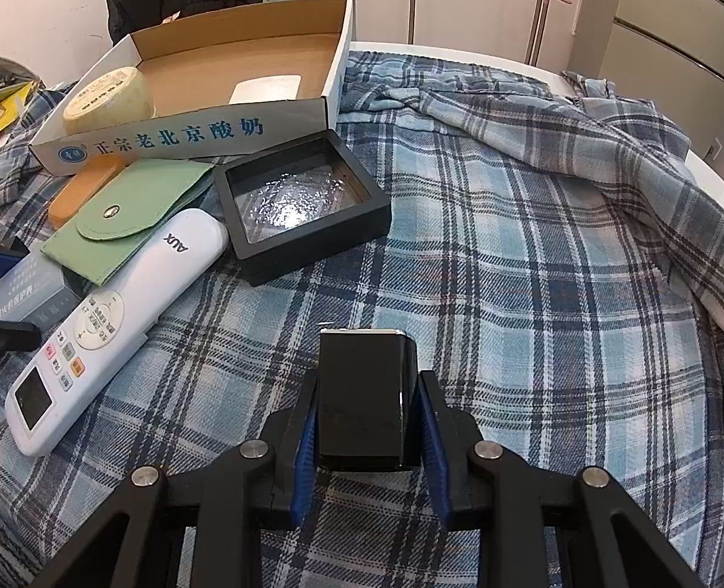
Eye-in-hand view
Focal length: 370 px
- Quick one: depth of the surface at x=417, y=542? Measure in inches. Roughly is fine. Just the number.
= 4
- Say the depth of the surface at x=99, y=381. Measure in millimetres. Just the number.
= 119
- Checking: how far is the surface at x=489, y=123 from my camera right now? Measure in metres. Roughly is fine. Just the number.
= 0.21
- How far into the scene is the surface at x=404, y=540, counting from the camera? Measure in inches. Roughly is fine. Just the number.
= 4
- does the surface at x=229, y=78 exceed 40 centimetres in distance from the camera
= No.
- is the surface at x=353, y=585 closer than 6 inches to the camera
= Yes.
